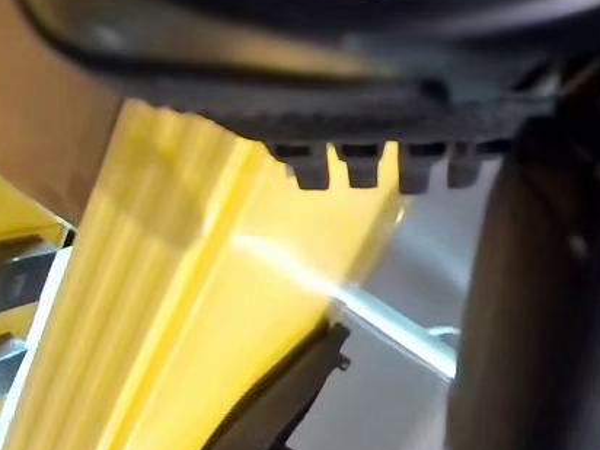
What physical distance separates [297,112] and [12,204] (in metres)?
0.898

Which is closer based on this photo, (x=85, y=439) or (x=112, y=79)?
(x=112, y=79)

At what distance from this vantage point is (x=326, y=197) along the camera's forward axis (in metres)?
0.217

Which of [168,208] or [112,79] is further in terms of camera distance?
[168,208]

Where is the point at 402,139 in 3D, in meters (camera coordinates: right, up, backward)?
(0.018, 0.015, -0.076)

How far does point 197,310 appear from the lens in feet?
0.559

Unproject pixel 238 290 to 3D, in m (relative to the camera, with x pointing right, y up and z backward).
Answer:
(-0.026, -0.028, -0.194)

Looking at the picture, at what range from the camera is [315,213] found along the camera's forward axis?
0.714ft

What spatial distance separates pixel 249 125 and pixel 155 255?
0.090m

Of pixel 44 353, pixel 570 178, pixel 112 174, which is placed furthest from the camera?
pixel 44 353

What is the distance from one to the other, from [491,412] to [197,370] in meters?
0.182

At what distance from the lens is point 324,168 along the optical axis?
4.80 inches

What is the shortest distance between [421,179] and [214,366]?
17.0cm

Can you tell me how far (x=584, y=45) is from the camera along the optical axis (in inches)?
1.74

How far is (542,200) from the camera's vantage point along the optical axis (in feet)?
0.148

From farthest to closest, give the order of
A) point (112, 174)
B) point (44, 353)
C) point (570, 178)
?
point (44, 353)
point (112, 174)
point (570, 178)

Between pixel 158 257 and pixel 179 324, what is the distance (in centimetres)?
3.2

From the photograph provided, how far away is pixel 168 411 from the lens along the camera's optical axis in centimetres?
21.5

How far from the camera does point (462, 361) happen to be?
0.207ft

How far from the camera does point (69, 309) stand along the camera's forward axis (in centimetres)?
17.0

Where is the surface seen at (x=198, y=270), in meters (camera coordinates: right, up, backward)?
(-0.033, -0.015, -0.154)

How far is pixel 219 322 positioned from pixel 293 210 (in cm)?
5.9

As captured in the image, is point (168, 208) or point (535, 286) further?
point (168, 208)
